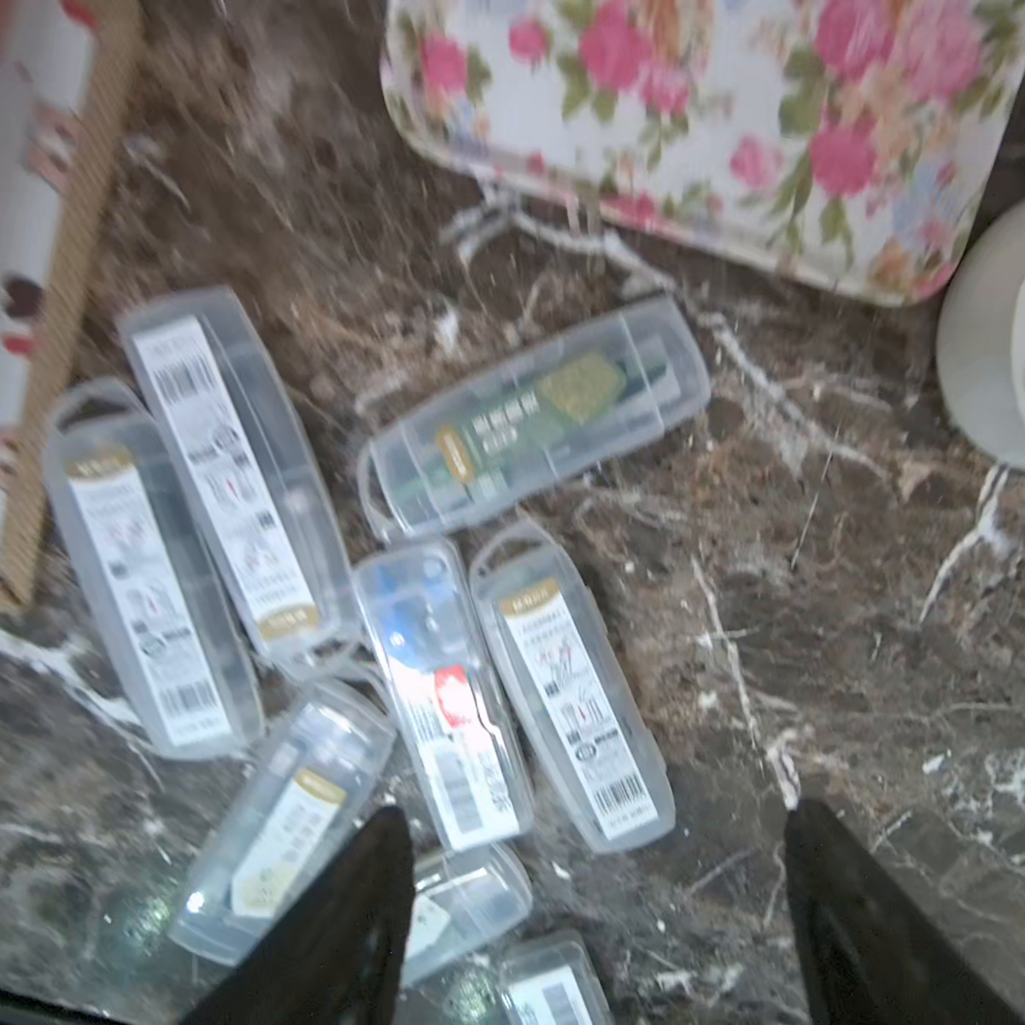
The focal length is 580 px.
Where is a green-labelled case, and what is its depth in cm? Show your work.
Pixel: (535, 417)
Opposite edges: (361, 505), (697, 344)
Size in the image = √((697 − 361)² + (505 − 344)²) = 373 px
Real size ≈ 14.4 cm
Depth = focal length × real size ÷ size in the image = 580 × 14.4 ÷ 373 = 22.4 cm
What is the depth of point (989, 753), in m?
0.27
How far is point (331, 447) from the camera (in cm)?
23.1
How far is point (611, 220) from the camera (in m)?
0.22
